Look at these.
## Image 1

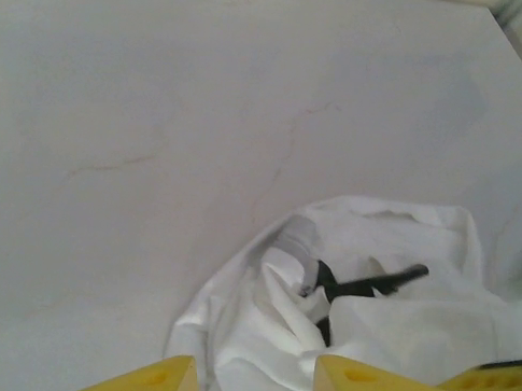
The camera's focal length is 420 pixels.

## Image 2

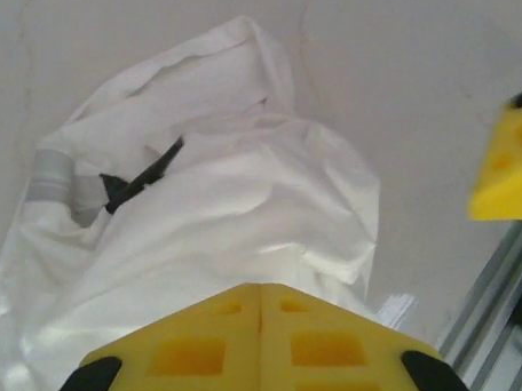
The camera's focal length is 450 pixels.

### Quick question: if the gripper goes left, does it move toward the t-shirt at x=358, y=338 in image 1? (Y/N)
N

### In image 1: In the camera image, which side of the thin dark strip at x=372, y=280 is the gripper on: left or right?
left

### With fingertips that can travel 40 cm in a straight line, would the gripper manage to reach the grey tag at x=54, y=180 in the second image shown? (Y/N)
Y

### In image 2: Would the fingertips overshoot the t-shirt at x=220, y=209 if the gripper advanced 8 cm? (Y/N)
N

